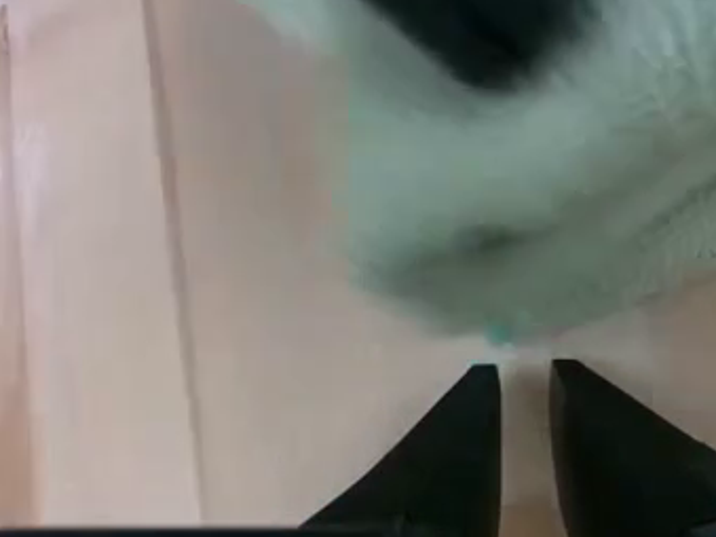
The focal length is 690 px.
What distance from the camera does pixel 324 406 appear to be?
0.13 metres

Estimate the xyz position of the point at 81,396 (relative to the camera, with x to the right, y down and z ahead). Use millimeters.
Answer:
(-58, 27, 155)

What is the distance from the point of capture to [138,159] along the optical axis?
160 millimetres

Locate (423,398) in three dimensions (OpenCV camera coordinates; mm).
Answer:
(12, 22, 118)

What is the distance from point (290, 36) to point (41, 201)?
0.241ft

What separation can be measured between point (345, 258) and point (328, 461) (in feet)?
0.12

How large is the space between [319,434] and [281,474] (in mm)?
11

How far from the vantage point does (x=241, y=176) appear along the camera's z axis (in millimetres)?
145

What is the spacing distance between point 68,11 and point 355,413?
127mm

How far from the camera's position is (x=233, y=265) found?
0.14 meters

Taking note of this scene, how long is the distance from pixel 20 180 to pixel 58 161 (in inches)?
0.50

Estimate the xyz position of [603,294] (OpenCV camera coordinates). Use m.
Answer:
(0.038, 0.004, 0.103)

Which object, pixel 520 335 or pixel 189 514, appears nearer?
pixel 520 335

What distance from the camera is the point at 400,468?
0.07 metres

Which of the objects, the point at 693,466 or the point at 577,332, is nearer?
the point at 693,466

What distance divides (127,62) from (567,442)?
13.3cm

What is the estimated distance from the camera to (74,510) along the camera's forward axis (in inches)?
5.94

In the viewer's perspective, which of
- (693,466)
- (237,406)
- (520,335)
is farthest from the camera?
(237,406)

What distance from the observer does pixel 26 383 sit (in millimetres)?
164

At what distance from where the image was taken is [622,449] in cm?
7.0

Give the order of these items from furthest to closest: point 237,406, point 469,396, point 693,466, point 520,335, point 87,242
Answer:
1. point 87,242
2. point 237,406
3. point 520,335
4. point 469,396
5. point 693,466

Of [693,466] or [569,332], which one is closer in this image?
[693,466]

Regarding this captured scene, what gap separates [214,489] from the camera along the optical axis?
5.31 inches
